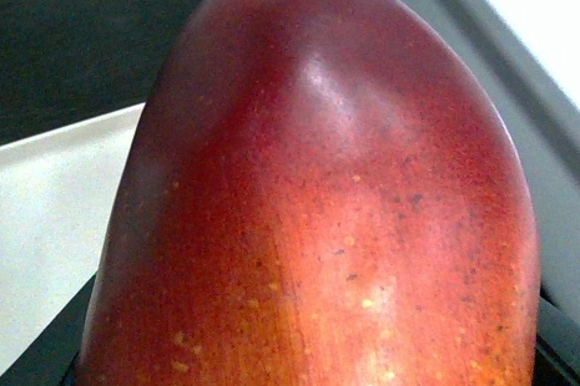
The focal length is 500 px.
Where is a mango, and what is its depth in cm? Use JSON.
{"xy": [326, 229], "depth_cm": 5.8}
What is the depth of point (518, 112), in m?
0.153
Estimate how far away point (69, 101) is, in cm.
28.3
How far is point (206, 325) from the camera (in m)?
0.057
